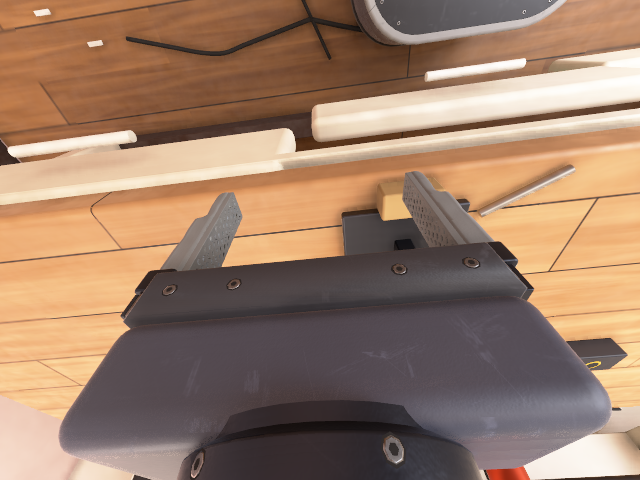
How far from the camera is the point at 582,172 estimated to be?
252 mm

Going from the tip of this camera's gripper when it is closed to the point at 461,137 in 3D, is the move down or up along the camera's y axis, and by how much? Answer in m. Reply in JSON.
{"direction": "up", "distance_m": 0.089}

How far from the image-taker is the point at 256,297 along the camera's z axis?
0.227 feet

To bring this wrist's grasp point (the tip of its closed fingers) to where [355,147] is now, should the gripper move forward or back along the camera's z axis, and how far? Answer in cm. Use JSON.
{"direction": "forward", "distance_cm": 12.8}

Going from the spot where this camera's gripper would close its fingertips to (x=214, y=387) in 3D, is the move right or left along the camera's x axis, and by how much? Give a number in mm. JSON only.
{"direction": "left", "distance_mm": 22}

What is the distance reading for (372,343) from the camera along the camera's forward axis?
0.054 metres

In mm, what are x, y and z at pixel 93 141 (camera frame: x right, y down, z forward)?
(-318, -138, 338)

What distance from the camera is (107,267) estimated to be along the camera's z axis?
12.61 inches

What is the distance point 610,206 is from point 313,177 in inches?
13.63

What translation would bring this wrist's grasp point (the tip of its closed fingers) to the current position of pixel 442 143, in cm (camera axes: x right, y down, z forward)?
(14.3, -8.3, 11.8)

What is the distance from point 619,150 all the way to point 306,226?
326 millimetres

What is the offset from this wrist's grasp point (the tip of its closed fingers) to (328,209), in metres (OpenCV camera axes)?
(0.010, -0.005, 0.112)

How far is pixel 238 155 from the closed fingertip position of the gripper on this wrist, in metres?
0.208

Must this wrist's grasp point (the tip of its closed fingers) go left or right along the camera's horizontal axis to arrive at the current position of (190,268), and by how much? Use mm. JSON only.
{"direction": "left", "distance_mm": 55}

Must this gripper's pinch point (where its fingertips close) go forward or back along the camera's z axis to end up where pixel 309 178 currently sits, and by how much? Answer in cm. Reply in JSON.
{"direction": "forward", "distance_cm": 9.8}

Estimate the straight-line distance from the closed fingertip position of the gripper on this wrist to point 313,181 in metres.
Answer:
0.100

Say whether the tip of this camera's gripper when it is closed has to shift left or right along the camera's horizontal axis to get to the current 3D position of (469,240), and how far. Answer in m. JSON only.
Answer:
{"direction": "right", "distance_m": 0.060}

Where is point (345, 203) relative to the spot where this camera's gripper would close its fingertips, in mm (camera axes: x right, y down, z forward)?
(29, -11, 108)

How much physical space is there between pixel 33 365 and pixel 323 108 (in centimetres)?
78.2

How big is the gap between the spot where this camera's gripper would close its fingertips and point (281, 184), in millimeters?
109
